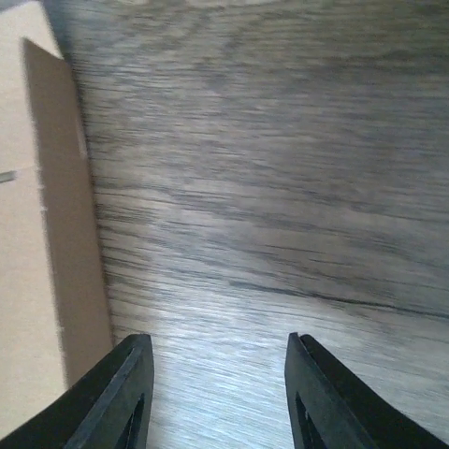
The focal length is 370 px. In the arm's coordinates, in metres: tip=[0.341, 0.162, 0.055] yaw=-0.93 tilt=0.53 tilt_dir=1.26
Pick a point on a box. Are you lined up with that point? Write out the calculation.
Box: pixel (12, 313)
Spot straight below the gripper: (255, 316)
Error right in the picture ≈ -0.118 m
Error up in the picture ≈ -0.009 m
Picture right, in the arm's axes = (cos(yaw), sin(yaw)) = (cos(-0.93), sin(-0.93)) = (0.598, -0.802)
Picture up, in the arm's axes = (-sin(yaw), cos(yaw)) = (0.802, 0.598)
Move = error right × picture right + error up × picture up = -0.118 × (0.598, -0.802) + (-0.009) × (0.802, 0.598) = (-0.078, 0.089) m
Target = tip + move = (0.341, 0.162) + (-0.078, 0.089) = (0.263, 0.251) m
Length of the move = √((-0.078)² + 0.089²) = 0.118 m
Lined up (within 0.02 m)? 0.118 ≥ 0.02, so no
